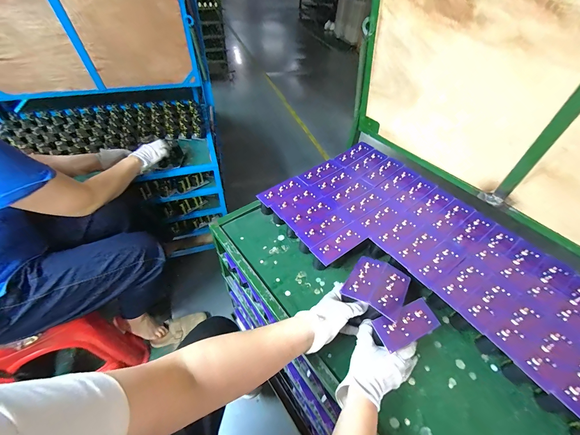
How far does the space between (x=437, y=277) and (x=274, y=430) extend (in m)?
0.808

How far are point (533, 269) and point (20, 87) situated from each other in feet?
6.078

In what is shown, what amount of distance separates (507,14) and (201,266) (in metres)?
1.326

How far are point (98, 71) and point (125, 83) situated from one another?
0.330 ft

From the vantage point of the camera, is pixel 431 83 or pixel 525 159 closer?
pixel 525 159

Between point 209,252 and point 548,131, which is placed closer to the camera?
point 548,131

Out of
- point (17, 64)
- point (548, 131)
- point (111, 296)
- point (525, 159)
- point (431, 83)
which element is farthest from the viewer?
point (17, 64)

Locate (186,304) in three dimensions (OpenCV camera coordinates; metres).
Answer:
(-0.491, 0.413, 1.239)

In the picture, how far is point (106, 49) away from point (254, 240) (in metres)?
1.068

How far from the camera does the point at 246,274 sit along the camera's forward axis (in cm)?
57.1

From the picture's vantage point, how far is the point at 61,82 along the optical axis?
44.23 inches

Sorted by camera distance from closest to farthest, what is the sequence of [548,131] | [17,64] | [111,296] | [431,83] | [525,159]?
[548,131], [525,159], [431,83], [111,296], [17,64]

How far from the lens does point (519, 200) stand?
0.555 m

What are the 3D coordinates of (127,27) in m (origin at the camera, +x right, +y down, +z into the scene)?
(-0.645, -0.753, 1.033)

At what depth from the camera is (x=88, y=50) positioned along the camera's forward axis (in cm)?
105.4

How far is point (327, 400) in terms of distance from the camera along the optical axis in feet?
1.687

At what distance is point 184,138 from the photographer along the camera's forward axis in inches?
45.63

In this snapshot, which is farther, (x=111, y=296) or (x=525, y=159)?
(x=111, y=296)

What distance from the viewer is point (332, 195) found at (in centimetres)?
69.5

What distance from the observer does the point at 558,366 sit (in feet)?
1.435

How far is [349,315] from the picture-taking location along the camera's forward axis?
445mm

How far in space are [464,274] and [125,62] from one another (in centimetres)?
145.1

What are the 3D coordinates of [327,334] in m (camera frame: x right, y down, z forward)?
(0.061, 0.191, 0.426)
